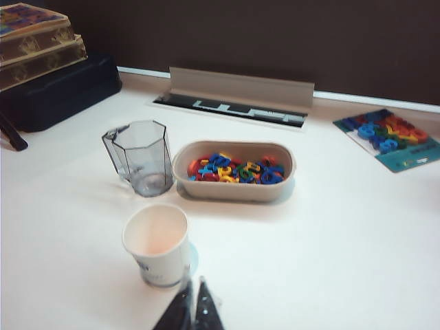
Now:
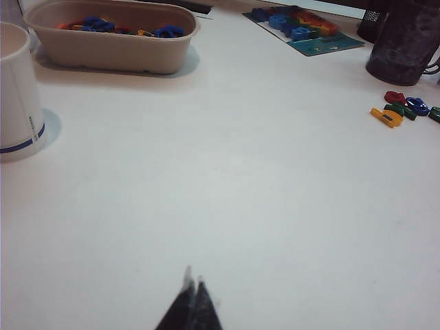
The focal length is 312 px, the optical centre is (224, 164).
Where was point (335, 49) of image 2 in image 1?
[424, 162]
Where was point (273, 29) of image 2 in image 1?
[362, 139]
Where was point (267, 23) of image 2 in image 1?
[356, 132]
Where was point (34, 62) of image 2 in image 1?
[176, 194]
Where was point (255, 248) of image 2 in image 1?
out of view
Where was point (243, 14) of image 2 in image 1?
[333, 122]
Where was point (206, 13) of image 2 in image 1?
[300, 126]
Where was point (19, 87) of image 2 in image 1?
[183, 254]
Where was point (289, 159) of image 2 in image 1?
[375, 299]
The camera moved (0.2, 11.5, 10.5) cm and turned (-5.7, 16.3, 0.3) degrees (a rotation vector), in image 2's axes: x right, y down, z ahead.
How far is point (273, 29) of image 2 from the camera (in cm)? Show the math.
In image 1: (362, 139)
Lens distortion: small
Without the rotation = (362, 139) rotated by (5.7, -16.3, -0.3) degrees = (266, 110)
Disparity in y = 110 - 29 = 81 px
Pixels from centre = 110 - 164 = -54 px
Depth = (focal length * move down - pixels from centre * move ahead) / disparity = (312 * 11.5 - (-54) * 10.5) / 81 = (3588 - (-567)) / 81 = 4155 / 81 = 51.3 cm
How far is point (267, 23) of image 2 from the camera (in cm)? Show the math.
In image 1: (356, 132)
Lens distortion: small
Without the rotation = (356, 132) rotated by (5.7, -16.3, -0.3) degrees = (261, 103)
Disparity in y = 103 - 23 = 80 px
Pixels from centre = 103 - 164 = -61 px
Depth = (focal length * move down - pixels from centre * move ahead) / disparity = (312 * 11.5 - (-61) * 10.5) / 80 = (3588 - (-640.5)) / 80 = 4228.5 / 80 = 52.9 cm
